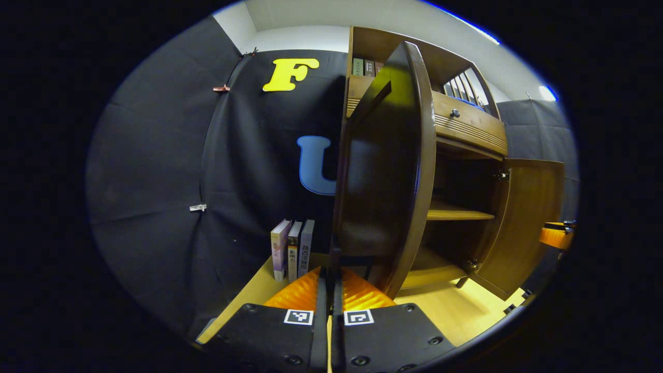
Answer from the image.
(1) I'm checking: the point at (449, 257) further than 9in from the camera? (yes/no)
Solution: yes
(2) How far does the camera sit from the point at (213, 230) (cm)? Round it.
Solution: It's roughly 74cm from the lens.
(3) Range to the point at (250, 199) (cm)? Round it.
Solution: Around 79cm.
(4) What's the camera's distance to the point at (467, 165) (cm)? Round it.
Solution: The camera is 54cm from the point at (467, 165).
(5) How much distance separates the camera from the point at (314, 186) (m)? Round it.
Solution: About 0.81m.
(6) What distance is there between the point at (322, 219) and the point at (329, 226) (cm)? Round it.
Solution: About 6cm.
